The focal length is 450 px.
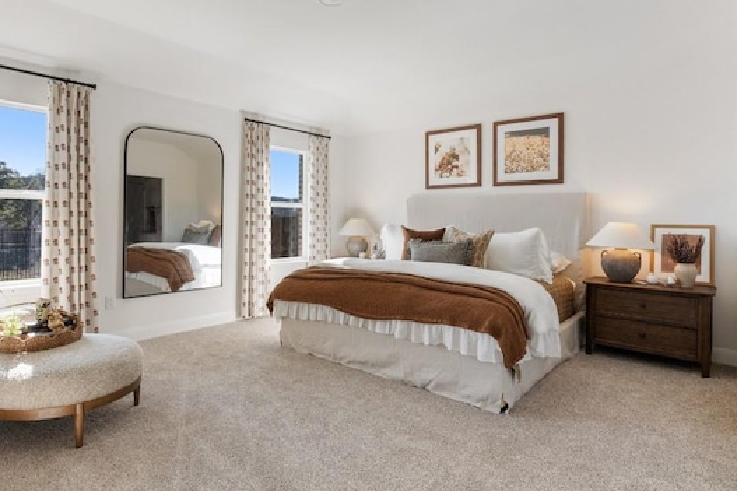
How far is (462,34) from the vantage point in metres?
3.65

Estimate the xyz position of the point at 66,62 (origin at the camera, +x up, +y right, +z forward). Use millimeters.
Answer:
(1476, -2435, 3437)

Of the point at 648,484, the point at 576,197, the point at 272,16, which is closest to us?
the point at 648,484

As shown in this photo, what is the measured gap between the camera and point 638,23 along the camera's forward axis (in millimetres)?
3532

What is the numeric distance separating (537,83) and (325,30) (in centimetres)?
224

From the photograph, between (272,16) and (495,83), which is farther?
(495,83)

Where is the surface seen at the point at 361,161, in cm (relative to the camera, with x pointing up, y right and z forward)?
(113, -11, 604)

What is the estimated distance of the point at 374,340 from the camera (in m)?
3.29

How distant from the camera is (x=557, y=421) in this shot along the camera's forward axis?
2607 millimetres

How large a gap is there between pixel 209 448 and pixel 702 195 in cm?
404

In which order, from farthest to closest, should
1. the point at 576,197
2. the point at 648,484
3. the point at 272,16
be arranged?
1. the point at 576,197
2. the point at 272,16
3. the point at 648,484

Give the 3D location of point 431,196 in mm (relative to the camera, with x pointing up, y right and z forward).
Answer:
(576, 723, 5311)

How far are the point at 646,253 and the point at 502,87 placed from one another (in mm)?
2077

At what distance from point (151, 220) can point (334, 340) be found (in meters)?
2.13

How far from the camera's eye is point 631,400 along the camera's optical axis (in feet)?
9.59

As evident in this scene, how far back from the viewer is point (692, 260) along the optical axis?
3.75 meters

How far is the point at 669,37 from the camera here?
3.76 meters

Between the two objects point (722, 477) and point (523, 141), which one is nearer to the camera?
point (722, 477)

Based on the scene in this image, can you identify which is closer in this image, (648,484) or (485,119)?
(648,484)

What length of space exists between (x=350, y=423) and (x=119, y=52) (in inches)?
132

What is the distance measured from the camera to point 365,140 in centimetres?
598

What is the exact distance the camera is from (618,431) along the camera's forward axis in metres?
2.51

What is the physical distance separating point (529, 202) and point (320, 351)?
2.54 meters
